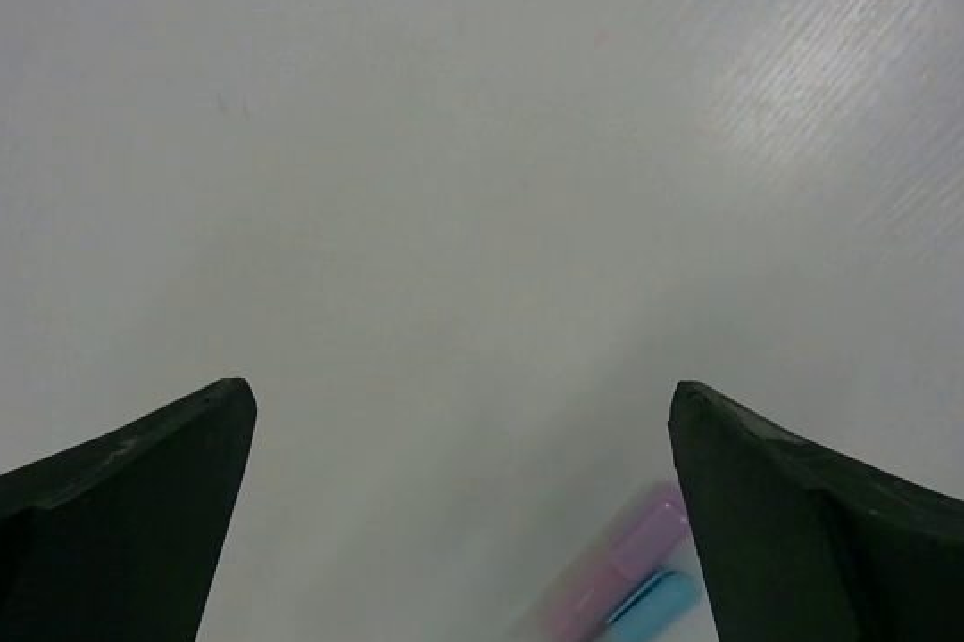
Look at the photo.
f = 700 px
If the photo were mistakenly rotated 180 degrees and then flipped left-to-right, which side of centre would the blue highlighter at pixel [668, 592] be on, left or right?
(a) right (b) left
(a)
Should a stitched panorama frame go on the left or right edge to reveal more space on the side of the gripper opposite the pink highlighter at pixel [606, 575]?
(a) right (b) left
(b)
